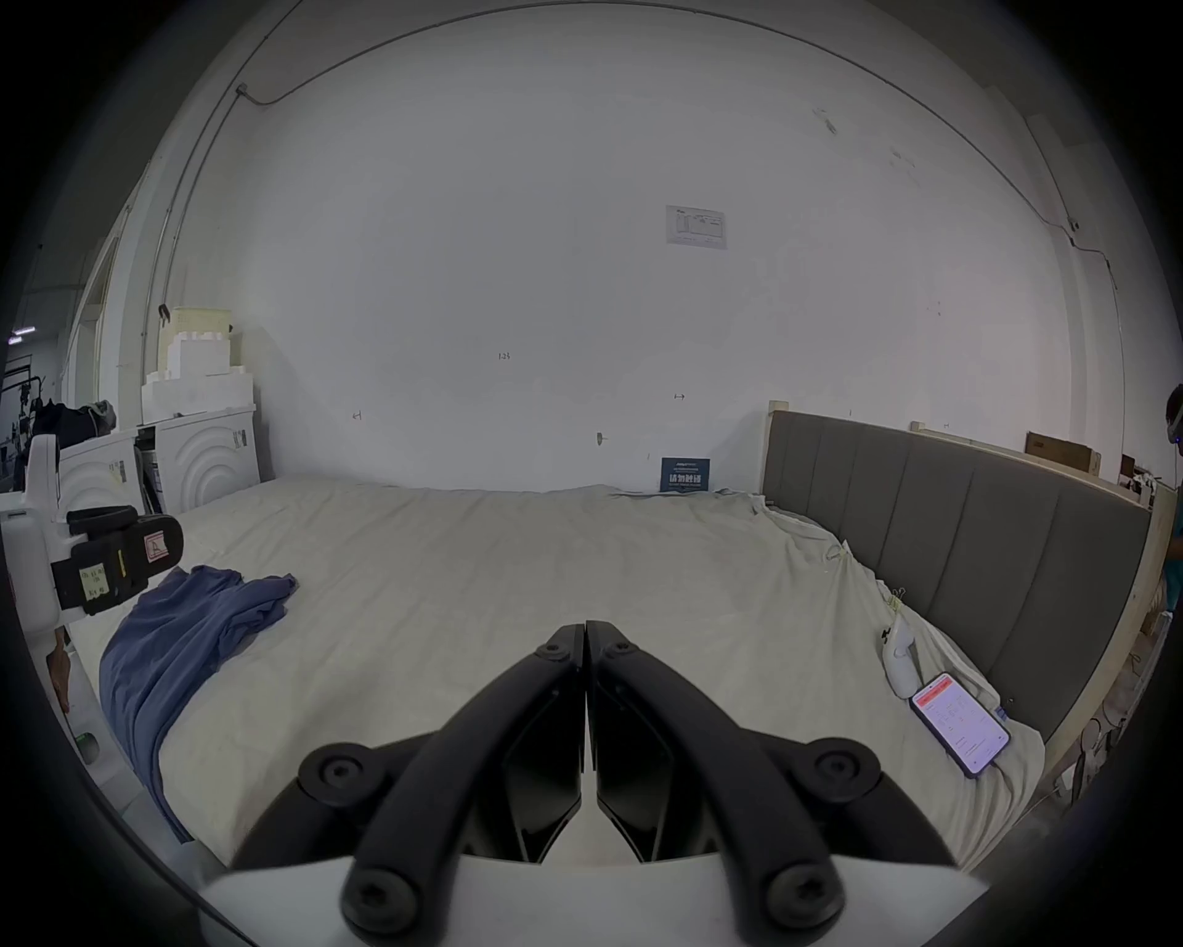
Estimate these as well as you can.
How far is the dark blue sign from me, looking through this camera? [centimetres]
121.9 cm
